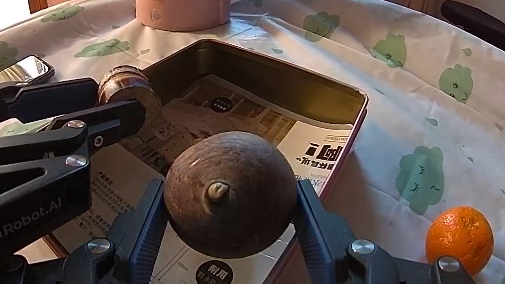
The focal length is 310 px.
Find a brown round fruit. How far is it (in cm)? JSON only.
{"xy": [231, 187], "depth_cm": 9.0}
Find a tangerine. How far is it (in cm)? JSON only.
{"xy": [460, 233], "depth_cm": 12.0}
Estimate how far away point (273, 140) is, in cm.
22.5
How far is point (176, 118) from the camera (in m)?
0.242
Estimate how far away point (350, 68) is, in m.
0.307
